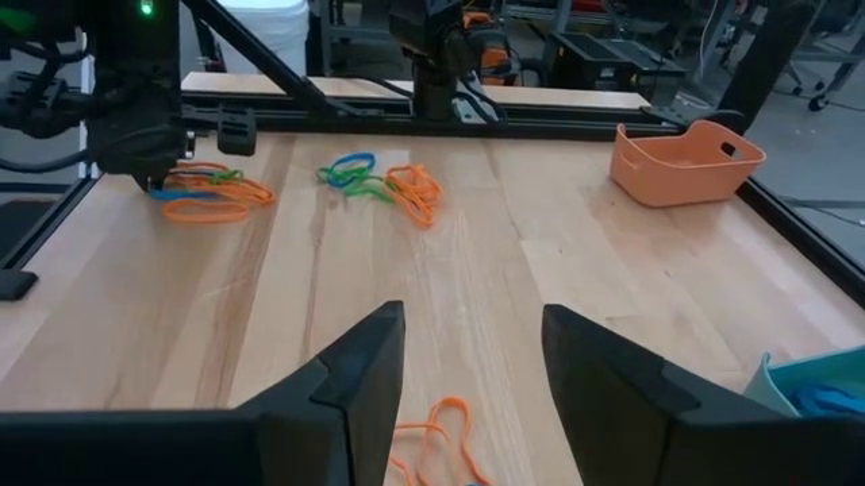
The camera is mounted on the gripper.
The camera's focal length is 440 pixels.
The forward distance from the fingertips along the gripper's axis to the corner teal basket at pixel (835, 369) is 16.7 cm.
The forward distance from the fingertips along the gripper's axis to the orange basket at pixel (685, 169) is 35.9 cm.
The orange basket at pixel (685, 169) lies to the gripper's right.
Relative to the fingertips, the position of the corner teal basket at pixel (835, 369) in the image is lower.
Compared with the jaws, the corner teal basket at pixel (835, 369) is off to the right.
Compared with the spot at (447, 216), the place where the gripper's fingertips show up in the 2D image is lower.
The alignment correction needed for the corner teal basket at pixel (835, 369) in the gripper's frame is 27.9 cm to the right and 13.9 cm down.
